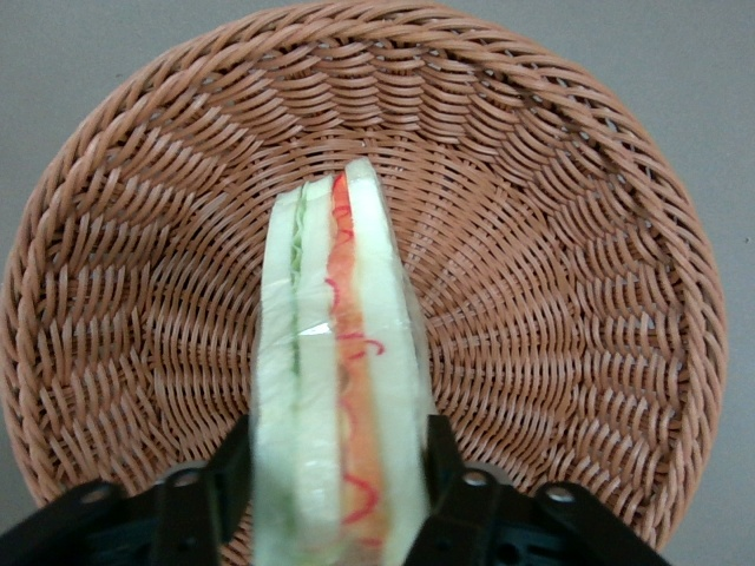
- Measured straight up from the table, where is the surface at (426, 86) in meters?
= 0.038
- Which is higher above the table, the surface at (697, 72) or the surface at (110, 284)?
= surface at (110, 284)
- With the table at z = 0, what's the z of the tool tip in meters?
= 0.080
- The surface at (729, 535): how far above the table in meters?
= 0.000
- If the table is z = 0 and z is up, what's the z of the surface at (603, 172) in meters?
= 0.050
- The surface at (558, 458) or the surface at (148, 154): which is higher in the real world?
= surface at (148, 154)
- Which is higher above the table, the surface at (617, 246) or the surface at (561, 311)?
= surface at (617, 246)
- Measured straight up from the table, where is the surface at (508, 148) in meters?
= 0.029
